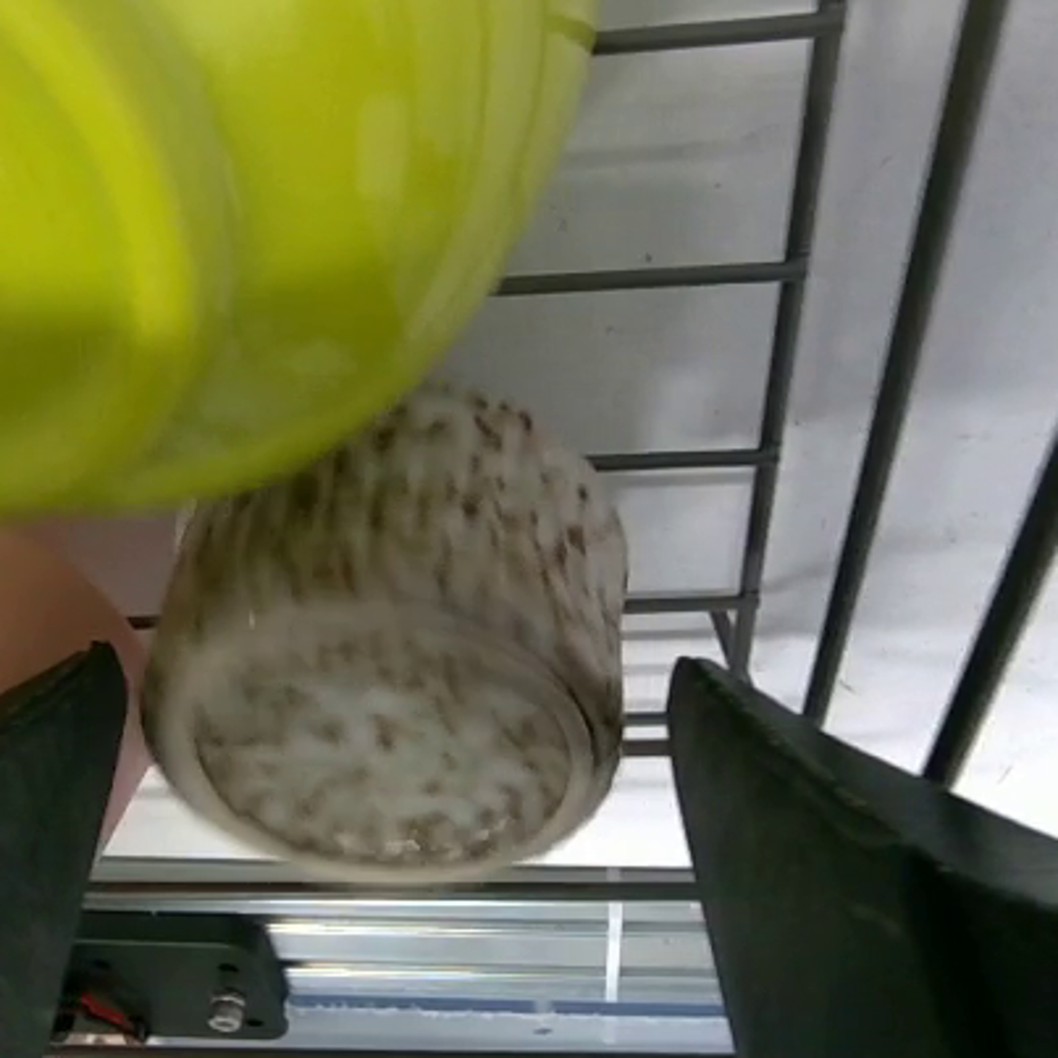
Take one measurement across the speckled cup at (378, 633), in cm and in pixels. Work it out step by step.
Physical span ≈ 6.0 cm
Opposite edges: (157, 627), (617, 641)
Span in pixels = √((617 − 157)² + (641 − 627)²) = 460 px
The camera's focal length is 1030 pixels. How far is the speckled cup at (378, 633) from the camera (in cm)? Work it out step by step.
Distance from the camera = focal length × physical span / span in pixels = 1030 × 6.0 / 460 = 13.4 cm
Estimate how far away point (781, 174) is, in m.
0.146
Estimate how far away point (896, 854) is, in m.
0.078
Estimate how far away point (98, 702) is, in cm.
13.9
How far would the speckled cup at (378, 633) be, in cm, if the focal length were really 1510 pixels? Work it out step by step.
Distance from the camera = focal length × physical span / span in pixels = 1510 × 6.0 / 460 = 19.7 cm
